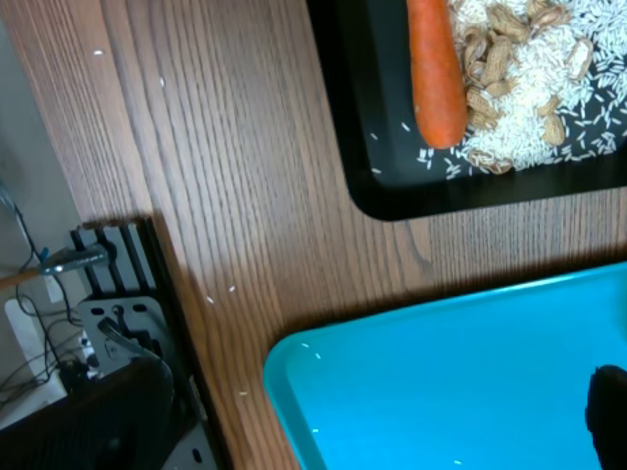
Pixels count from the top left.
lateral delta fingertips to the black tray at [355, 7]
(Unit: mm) 14 to the left
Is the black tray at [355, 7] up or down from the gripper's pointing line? up
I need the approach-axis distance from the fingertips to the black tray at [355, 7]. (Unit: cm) 22.5
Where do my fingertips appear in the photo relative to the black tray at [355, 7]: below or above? below
